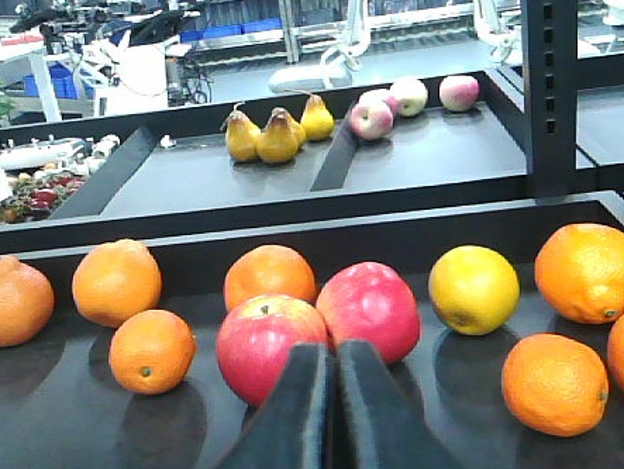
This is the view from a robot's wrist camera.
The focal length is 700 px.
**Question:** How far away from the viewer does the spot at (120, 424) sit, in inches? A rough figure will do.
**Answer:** I'd say 24 inches.

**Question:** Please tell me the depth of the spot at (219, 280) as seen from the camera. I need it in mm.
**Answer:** Approximately 833 millimeters.

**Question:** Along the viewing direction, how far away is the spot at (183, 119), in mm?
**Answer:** Around 1604 millimeters.

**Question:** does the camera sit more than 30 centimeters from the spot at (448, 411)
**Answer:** Yes.

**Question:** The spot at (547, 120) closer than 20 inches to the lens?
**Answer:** No.

